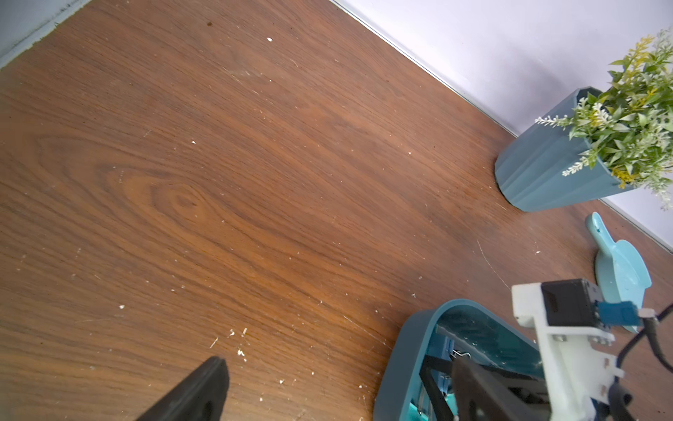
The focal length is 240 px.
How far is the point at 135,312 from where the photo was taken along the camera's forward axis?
0.197 metres

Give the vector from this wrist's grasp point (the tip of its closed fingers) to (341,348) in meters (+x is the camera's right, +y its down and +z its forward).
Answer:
(0.005, 0.069, 0.148)

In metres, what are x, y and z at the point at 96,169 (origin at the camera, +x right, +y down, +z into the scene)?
(-0.218, -0.048, 0.214)

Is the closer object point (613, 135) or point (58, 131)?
point (58, 131)

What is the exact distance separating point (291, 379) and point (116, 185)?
23.2cm

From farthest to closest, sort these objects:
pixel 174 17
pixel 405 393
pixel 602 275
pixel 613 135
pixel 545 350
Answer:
1. pixel 602 275
2. pixel 174 17
3. pixel 613 135
4. pixel 405 393
5. pixel 545 350

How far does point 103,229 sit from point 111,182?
4.1cm

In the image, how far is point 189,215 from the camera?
9.04 inches

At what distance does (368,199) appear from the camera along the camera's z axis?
30.2cm

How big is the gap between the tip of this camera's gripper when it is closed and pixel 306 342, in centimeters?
15.4

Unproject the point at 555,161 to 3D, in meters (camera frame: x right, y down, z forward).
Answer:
(0.285, -0.078, 0.307)

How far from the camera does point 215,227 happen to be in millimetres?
234

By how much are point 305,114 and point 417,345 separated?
10.87 inches

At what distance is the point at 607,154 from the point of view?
269 millimetres

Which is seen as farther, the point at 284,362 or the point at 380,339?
the point at 380,339

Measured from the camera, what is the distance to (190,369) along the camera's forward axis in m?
0.199

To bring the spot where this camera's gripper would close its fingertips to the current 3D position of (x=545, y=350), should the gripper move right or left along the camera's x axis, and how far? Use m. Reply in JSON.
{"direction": "right", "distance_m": 0.140}

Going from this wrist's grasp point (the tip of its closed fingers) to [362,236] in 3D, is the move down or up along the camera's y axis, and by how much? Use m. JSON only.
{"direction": "up", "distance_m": 0.037}

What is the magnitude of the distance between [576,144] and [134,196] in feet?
1.587

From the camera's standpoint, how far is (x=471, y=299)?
31.5cm

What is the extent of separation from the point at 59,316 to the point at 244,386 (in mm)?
151

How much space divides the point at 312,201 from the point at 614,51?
1.546 feet

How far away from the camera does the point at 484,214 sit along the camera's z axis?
36.7cm

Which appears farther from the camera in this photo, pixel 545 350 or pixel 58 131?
pixel 58 131

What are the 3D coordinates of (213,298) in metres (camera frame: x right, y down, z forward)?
(-0.114, 0.064, 0.219)

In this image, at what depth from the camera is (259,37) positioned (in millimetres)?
315

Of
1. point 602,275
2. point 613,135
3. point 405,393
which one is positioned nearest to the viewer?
point 405,393
